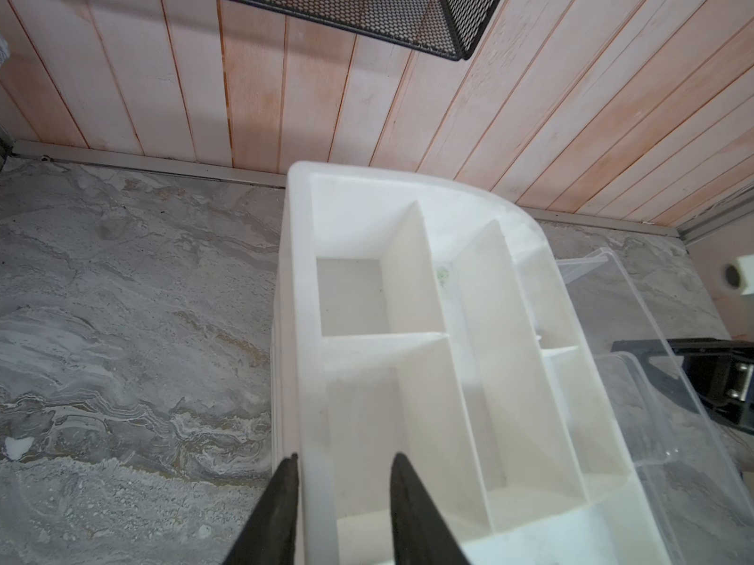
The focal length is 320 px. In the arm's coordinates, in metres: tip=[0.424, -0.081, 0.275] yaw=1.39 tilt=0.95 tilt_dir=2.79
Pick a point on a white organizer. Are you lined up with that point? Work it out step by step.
White organizer: pixel (431, 354)
Spot straight below the gripper: (287, 461)
Offset right in the image ≈ 0.047 m
Offset up in the image ≈ 0.042 m
Image right, in the arm's axes = (cos(yaw), sin(yaw)) = (cos(1.39), sin(1.39)) = (0.180, 0.984)
Image up, in the arm's axes = (-sin(yaw), cos(yaw)) = (-0.984, 0.180)
Move = offset right × image right + offset up × image up = 0.047 × (0.180, 0.984) + 0.042 × (-0.984, 0.180) = (-0.033, 0.054) m
New position = tip + move = (0.424, -0.081) + (-0.033, 0.054) = (0.391, -0.027) m
Distance to move = √((-0.033)² + 0.054²) = 0.063 m
Lined up (within 0.02 m)? 0.063 ≥ 0.02, so no
